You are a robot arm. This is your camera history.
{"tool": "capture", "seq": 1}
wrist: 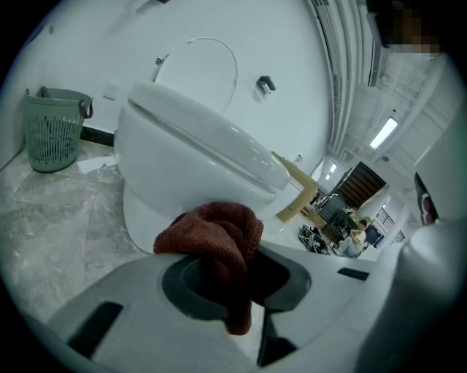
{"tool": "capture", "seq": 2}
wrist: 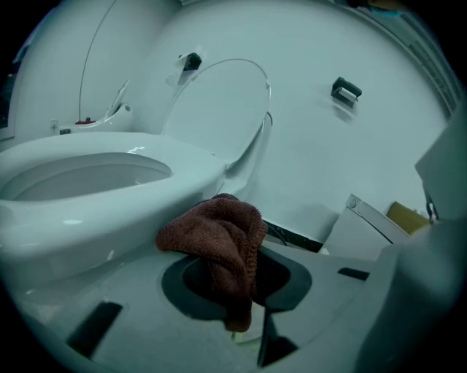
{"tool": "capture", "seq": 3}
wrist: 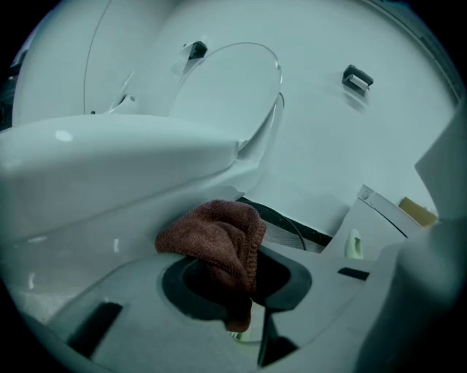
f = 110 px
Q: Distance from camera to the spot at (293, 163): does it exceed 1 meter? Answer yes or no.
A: no
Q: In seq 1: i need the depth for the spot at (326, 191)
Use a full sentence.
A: The depth at the spot at (326, 191) is 4.2 meters.
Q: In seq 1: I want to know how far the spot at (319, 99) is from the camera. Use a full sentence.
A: Relative to the camera, the spot at (319, 99) sits at a depth of 1.4 meters.
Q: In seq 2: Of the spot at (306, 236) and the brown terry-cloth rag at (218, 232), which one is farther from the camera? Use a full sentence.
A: Comparing the spot at (306, 236) and the brown terry-cloth rag at (218, 232), the more distant object is the spot at (306, 236).
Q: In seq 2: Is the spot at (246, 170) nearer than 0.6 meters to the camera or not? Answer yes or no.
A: yes
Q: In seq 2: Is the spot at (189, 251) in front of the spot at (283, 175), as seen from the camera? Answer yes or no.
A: yes
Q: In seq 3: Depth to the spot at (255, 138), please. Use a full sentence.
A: The spot at (255, 138) is at a depth of 0.3 meters.
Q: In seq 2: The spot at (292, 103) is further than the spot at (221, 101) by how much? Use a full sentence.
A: Relative to the spot at (221, 101), the spot at (292, 103) is further back by 0.2 meters.
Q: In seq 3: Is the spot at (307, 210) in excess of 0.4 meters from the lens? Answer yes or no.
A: yes
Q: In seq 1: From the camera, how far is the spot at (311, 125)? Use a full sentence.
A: The distance between the lens and the spot at (311, 125) is 1.8 meters.
